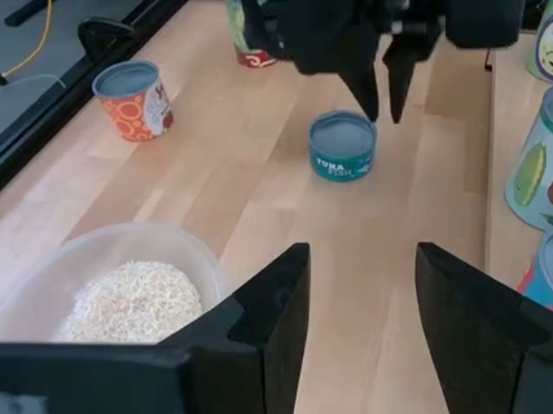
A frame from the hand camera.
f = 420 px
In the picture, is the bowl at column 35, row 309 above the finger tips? No.
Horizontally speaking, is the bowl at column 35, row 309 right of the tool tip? no
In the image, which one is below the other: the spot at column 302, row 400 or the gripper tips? The spot at column 302, row 400.
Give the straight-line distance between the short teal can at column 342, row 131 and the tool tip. About 29.1 centimeters.
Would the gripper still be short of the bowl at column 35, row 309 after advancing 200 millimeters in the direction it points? no
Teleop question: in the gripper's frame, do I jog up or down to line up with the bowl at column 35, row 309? Down.
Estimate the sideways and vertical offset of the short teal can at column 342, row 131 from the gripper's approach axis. Right: 0.8 centimeters, down: 3.1 centimeters.
